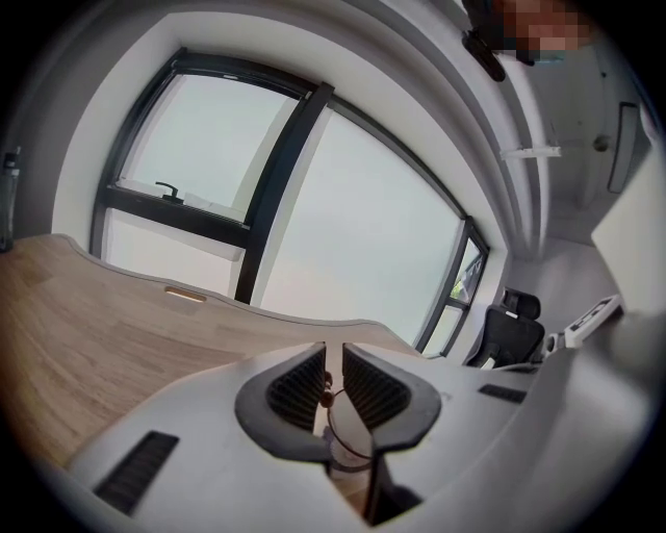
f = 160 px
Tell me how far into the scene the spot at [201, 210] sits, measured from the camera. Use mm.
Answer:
560
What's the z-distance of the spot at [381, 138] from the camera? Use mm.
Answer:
819
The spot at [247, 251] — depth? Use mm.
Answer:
626
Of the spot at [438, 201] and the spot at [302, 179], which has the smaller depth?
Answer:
spot at [302, 179]
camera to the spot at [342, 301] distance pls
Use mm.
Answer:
988
